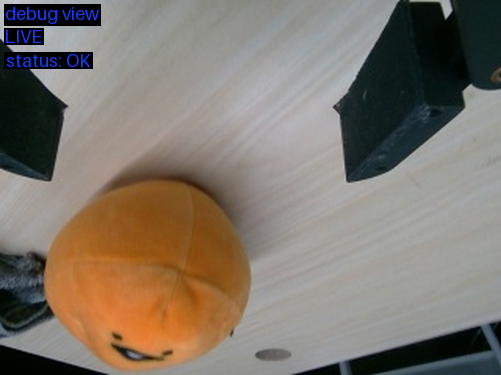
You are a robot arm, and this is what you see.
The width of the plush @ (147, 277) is 0.11 m.
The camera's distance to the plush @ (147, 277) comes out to 0.16 m.
